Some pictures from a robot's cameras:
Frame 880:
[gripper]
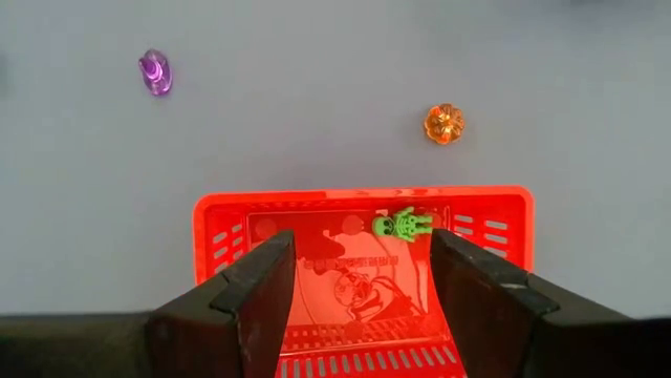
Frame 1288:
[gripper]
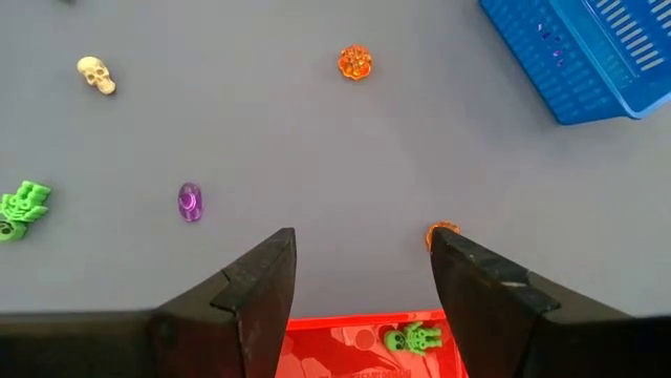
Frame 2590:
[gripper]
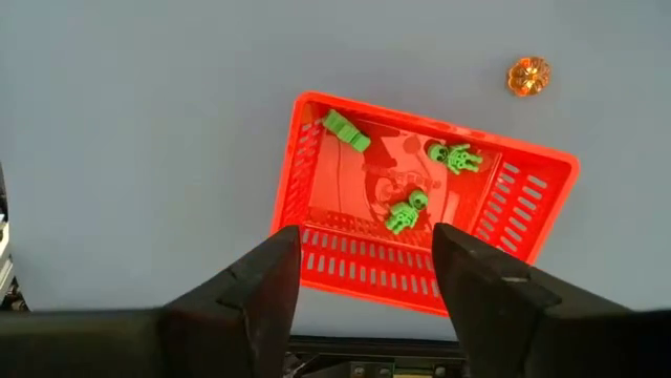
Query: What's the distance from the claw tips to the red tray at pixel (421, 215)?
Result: 141mm
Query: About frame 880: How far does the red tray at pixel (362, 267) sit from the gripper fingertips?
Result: 100mm
